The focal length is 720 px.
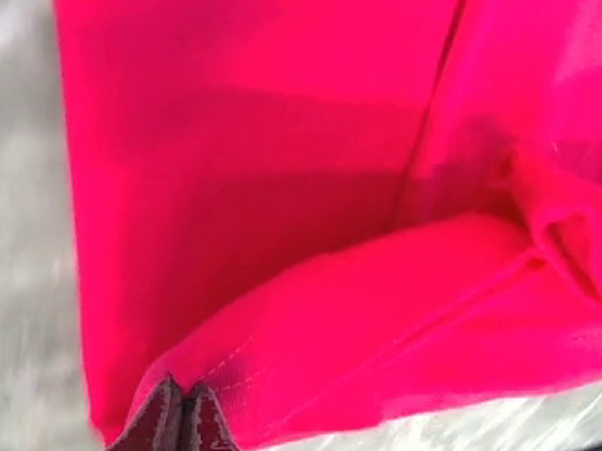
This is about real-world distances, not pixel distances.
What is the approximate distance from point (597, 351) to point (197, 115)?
0.454ft

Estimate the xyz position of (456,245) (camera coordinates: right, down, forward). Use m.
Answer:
(0.042, 0.006, 0.199)

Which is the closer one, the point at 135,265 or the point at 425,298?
the point at 425,298

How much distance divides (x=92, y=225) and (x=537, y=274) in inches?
4.83

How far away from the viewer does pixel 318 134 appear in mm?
212

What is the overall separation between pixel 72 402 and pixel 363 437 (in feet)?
0.501

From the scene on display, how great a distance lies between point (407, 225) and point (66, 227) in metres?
0.110

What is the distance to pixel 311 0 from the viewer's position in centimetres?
18.7

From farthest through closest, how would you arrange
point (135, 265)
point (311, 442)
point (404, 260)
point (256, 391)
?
point (311, 442)
point (135, 265)
point (404, 260)
point (256, 391)

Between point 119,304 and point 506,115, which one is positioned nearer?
point 119,304

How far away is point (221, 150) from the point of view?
200mm

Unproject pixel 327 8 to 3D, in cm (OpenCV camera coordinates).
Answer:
(0.6, -5.4, 19.0)

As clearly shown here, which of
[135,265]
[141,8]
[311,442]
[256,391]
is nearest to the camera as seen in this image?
[256,391]

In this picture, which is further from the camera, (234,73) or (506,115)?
(506,115)

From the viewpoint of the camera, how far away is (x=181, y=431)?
111mm

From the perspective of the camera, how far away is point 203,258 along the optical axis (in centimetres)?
21.8

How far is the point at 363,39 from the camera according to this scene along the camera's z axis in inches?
7.89

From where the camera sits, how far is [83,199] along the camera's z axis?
191 mm

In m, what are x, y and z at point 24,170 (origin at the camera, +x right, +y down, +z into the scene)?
(-0.072, -0.014, 0.182)

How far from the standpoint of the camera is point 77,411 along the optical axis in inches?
9.55

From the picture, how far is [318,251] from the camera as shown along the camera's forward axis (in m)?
0.235

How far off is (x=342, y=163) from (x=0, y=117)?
9.9cm

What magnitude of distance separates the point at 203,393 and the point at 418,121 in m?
0.123
